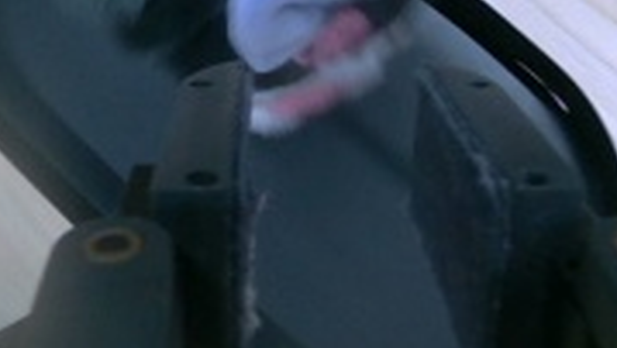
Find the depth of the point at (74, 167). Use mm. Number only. 297
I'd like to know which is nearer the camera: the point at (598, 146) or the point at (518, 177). point at (518, 177)
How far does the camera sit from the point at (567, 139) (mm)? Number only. 278
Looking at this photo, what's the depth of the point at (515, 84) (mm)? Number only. 282
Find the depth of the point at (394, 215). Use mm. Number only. 285
